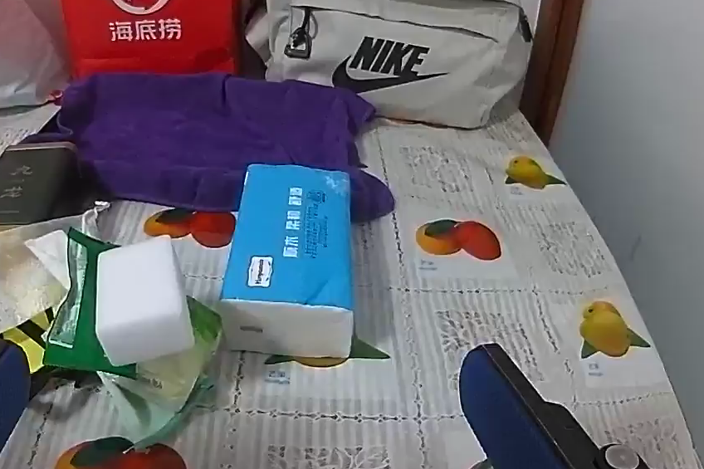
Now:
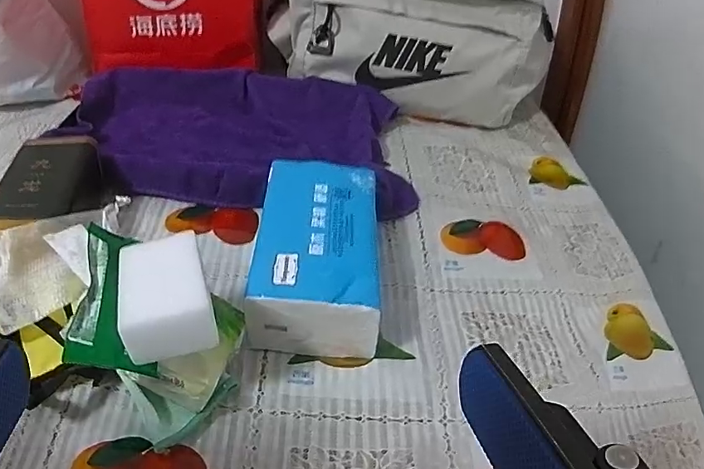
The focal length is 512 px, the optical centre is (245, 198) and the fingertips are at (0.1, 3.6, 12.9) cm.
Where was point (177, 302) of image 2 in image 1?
[154, 305]
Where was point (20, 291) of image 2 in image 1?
[3, 296]
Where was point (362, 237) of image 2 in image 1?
[336, 239]
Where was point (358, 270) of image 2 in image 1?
[331, 271]
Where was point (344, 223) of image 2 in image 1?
[318, 226]
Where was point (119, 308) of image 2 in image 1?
[97, 311]
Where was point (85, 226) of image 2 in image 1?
[65, 231]
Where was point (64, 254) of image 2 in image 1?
[44, 259]
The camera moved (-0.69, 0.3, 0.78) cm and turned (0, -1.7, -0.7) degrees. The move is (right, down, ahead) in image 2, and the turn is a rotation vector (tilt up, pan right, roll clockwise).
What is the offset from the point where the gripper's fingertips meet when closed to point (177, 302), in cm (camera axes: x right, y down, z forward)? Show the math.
Same point in image 1: (154, 305)
Lens distortion: too large to triangulate
Depth by eye ≈ 26.5 cm
Right of the camera = (x − centre x) × depth ÷ focal length = (177 − 245) × 26.5 ÷ 512 = -3.5 cm
Down from the camera = (y − centre y) × depth ÷ focal length = (302 − 198) × 26.5 ÷ 512 = 5.4 cm
From the fingertips = (right, down, depth) − fingertips = (-3.5, 5.4, 26.5) − (0.1, 3.6, 12.9) = (-3.6, 1.8, 13.6) cm
Would closing now pinch that exact spot? no
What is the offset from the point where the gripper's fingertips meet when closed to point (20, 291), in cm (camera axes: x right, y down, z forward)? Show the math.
Same point in image 1: (3, 296)
Lens distortion: too large to triangulate
Depth by eye ≈ 33.6 cm
Right of the camera ≈ -16.1 cm
Down from the camera ≈ 6.7 cm
From the fingertips = (right, down, depth) − fingertips = (-16.1, 6.7, 33.6) − (0.1, 3.6, 12.9) = (-16.2, 3.1, 20.7) cm
Would closing now pinch that exact spot? no
